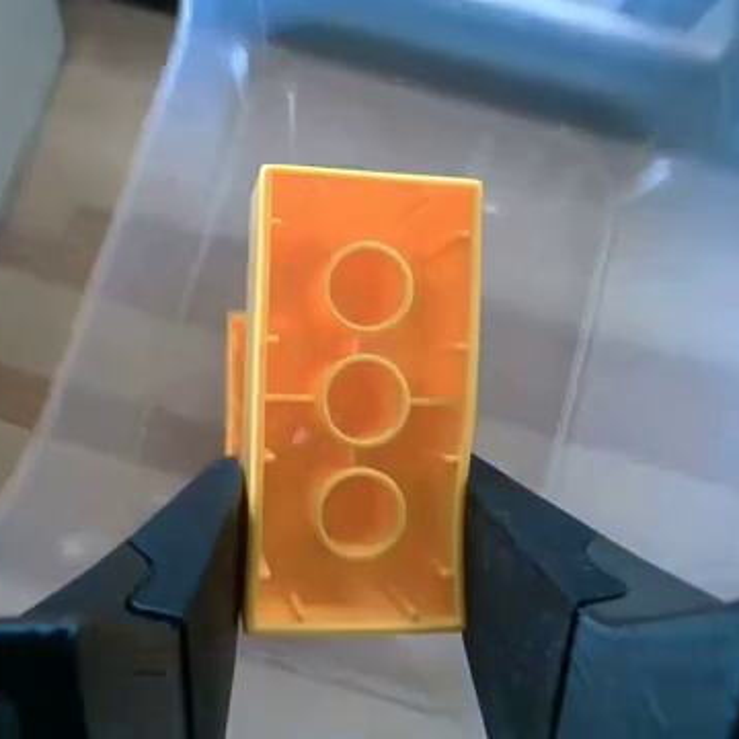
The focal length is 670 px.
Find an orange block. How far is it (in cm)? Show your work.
Pixel: (362, 391)
Opposite edges: (347, 634), (372, 172)
Apparent span = √((372 − 347)² + (634 − 172)²) = 463 px
Actual span ≈ 6.4 cm
Depth = focal length × actual span / apparent span = 670 × 6.4 / 463 = 9.3 cm
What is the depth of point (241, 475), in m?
0.097
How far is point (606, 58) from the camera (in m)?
0.184
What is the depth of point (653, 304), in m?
0.203
